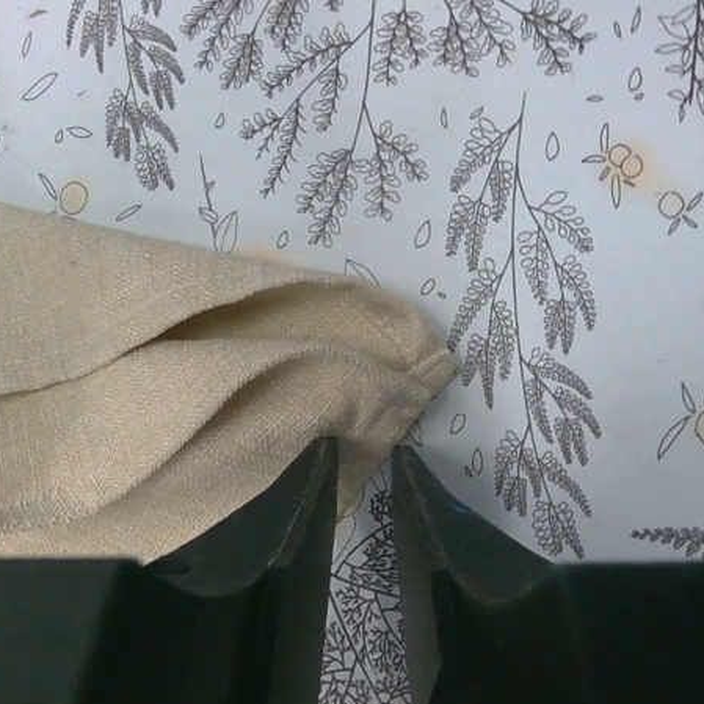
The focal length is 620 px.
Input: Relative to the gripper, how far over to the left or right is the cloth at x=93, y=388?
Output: The left/right gap between the gripper fingers and the cloth measures 7 centimeters left.
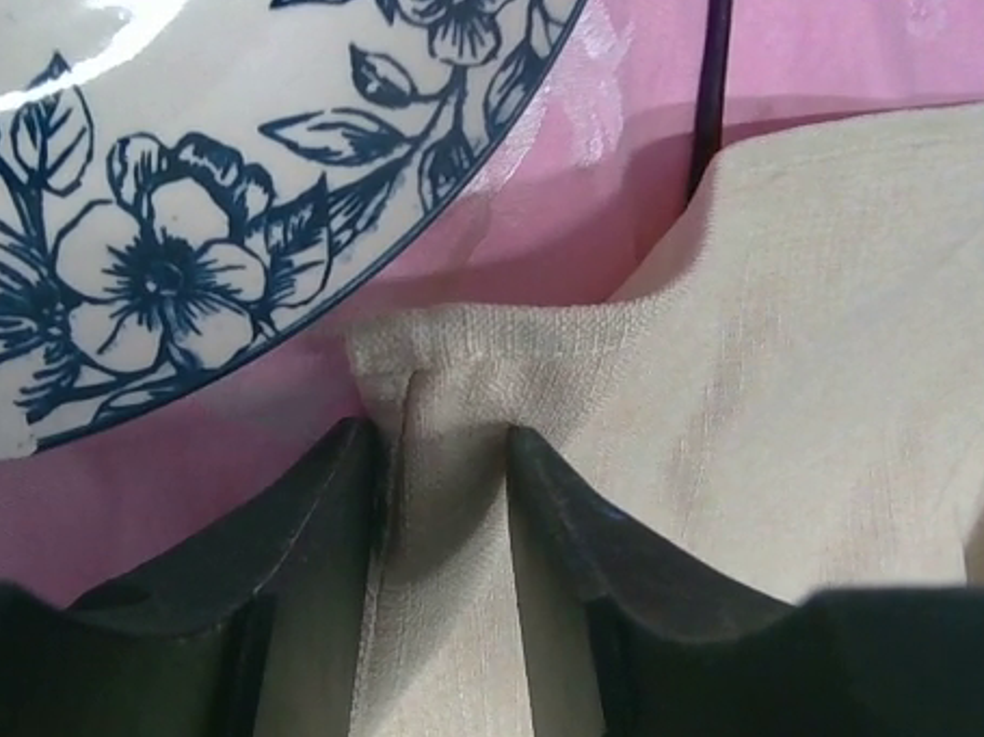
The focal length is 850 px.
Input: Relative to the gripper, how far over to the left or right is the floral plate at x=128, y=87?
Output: The left/right gap between the gripper fingers and the floral plate measures 4 centimeters left.
